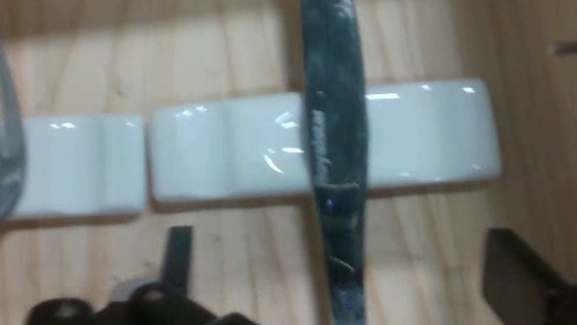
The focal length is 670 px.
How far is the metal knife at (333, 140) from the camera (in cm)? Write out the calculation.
Real size ≈ 1.9 cm
Edges: (305, 142), (368, 139)
Size in pixels = √((368 - 305)² + (142 - 139)²) = 63 px
Distance from the camera = focal length · real size / size in pixels = 670 · 1.9 / 63 = 20.2 cm
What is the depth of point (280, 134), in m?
0.213
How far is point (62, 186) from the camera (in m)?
0.214
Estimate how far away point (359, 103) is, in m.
0.209
